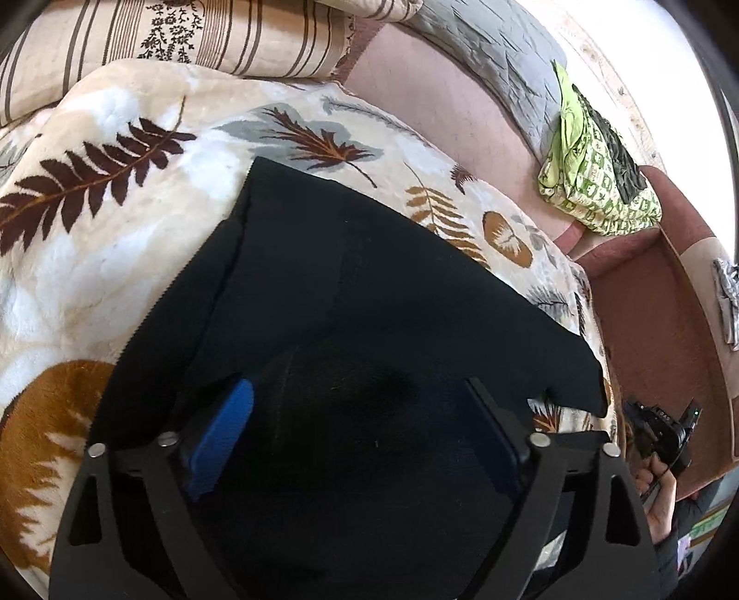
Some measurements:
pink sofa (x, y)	(439, 106)
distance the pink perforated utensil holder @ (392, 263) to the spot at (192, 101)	can't see any pink perforated utensil holder
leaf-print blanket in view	true
